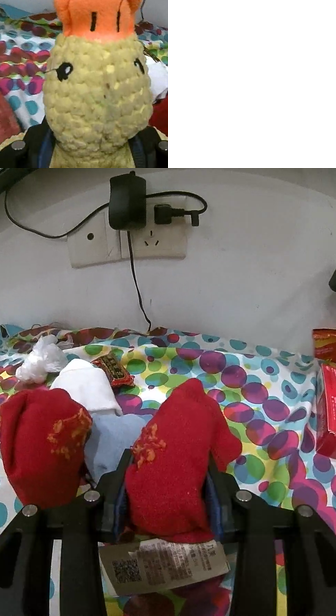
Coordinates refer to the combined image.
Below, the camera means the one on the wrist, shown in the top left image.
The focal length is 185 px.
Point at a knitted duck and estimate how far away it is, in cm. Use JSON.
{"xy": [98, 108], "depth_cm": 7.8}
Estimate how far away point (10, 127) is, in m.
0.206
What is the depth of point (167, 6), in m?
0.391
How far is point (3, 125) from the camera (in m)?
0.236
